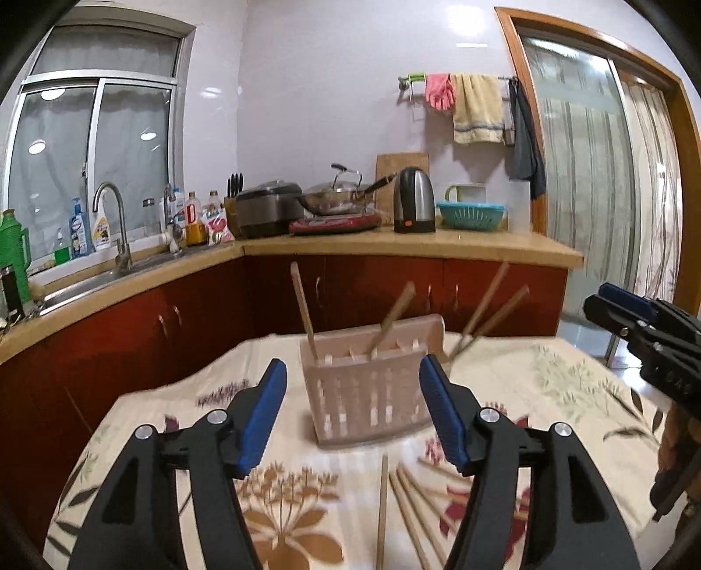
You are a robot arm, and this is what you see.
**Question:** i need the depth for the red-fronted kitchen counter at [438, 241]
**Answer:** 70.1 centimeters

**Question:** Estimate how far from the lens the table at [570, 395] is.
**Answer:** 32.9 centimeters

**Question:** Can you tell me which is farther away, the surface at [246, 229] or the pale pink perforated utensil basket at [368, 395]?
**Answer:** the surface at [246, 229]

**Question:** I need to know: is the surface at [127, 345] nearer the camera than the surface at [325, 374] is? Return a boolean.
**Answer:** false

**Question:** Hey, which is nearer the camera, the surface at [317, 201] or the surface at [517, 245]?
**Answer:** the surface at [517, 245]

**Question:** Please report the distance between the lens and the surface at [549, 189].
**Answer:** 108.8 centimeters

